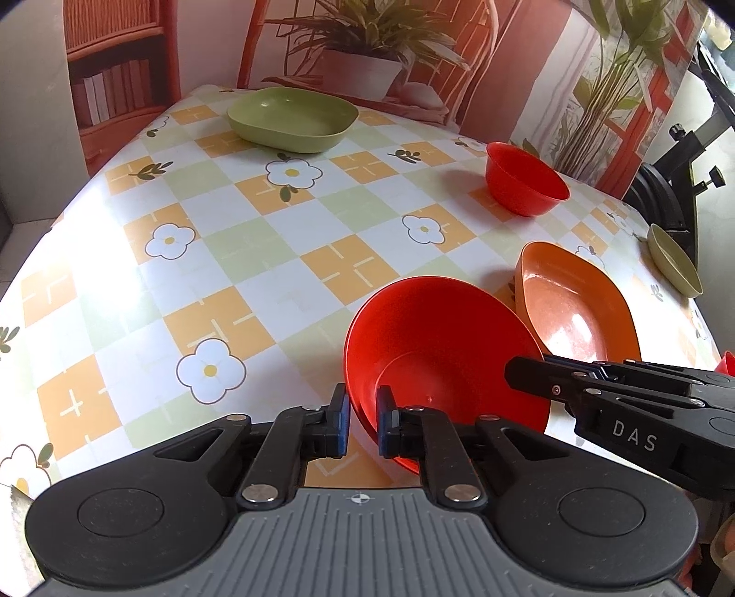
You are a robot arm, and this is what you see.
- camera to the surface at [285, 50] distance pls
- ~45.3 centimetres
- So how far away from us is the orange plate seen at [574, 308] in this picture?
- ~29.8 centimetres
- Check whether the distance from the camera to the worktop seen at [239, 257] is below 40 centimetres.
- yes
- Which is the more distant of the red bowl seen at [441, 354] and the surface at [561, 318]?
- the surface at [561, 318]
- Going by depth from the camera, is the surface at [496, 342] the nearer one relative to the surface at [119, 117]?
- yes
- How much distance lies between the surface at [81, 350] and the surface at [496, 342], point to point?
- ~27.3 centimetres
